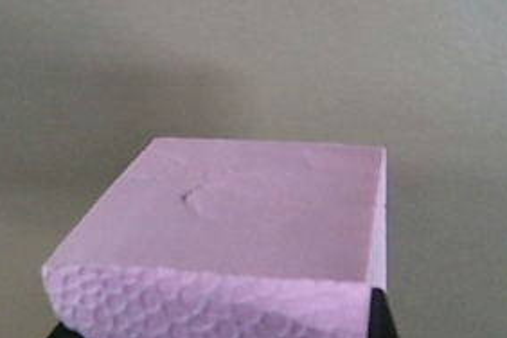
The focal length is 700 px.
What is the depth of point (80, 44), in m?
0.266
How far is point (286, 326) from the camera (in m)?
0.120
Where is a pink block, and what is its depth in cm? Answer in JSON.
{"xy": [218, 277], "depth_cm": 12.0}
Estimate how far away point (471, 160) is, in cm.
27.8
